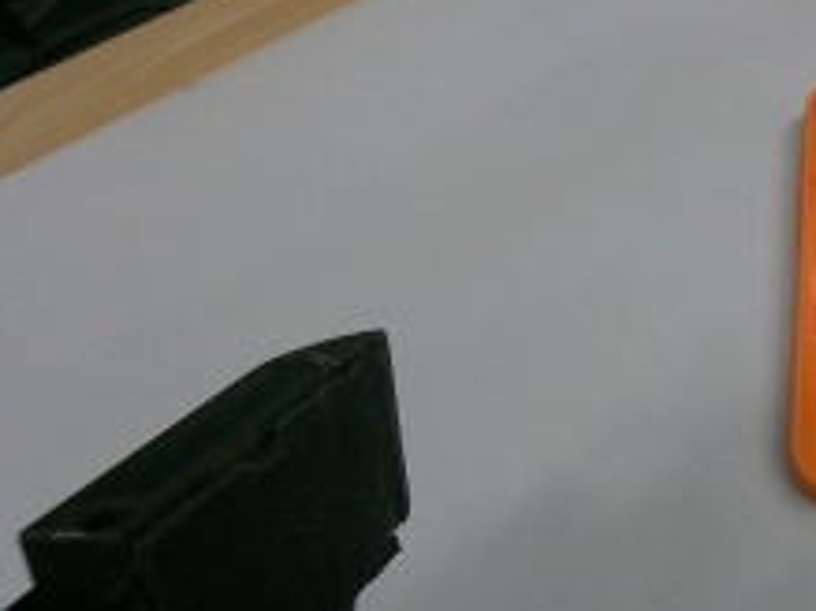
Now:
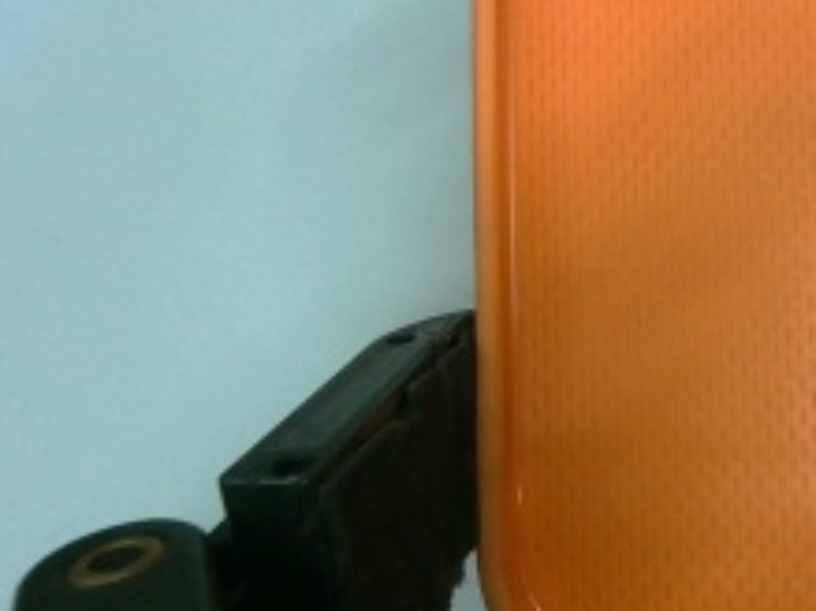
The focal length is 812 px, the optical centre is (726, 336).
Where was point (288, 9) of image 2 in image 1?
[596, 127]
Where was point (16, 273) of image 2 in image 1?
[409, 267]
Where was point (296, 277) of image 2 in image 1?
[593, 278]
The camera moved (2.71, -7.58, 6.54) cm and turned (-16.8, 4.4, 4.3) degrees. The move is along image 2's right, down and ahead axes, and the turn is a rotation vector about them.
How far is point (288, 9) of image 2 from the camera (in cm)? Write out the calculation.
Match in image 1: (596, 127)
Lens distortion: small
Corrected for the turn = (596, 127) rotated by (16.8, -4.4, -4.3) degrees = (481, -148)
Parallax in x = 481 - 288 = 193 px
Pixels from centre = 481 - 726 = -245 px
Depth = (focal length * move right - pixels from centre * move ahead) / parallax = (812 * 2.71 - (-245) * 6.54) / 193 = (2200.52 - (-1602.3)) / 193 = 3802.82 / 193 = 19.7 cm
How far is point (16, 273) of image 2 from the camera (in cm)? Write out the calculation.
Match in image 1: (409, 267)
Lens distortion: too large to triangulate
Estimated depth ~ 17.7 cm
